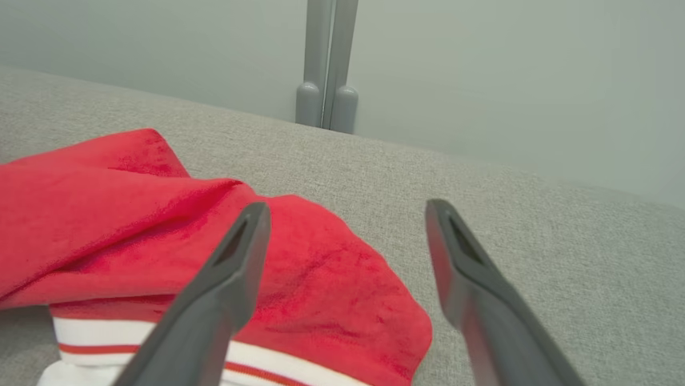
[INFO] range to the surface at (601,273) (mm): 266
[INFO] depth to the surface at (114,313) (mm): 165
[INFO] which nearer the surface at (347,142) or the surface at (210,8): surface at (347,142)
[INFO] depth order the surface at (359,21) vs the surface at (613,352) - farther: surface at (359,21)
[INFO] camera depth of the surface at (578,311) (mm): 239
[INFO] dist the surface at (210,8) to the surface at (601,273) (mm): 530
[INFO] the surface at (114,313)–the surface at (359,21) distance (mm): 450
